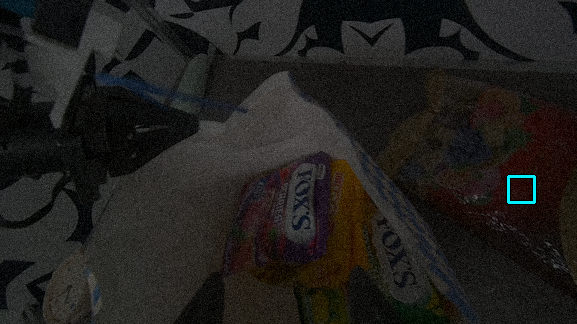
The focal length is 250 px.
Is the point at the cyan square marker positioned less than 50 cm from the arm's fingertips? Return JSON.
{"result": true}
